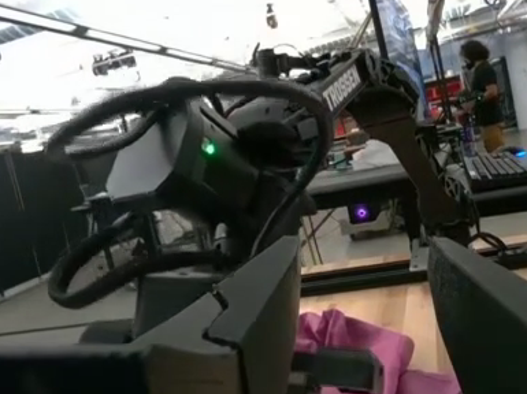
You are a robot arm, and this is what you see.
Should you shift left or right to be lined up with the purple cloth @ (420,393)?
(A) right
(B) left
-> A
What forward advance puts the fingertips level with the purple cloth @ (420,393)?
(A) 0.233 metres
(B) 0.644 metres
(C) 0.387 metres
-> A
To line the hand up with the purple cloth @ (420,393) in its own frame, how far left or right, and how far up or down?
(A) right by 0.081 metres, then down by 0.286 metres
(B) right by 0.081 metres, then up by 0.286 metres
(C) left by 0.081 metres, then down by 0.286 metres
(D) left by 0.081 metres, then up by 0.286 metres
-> A
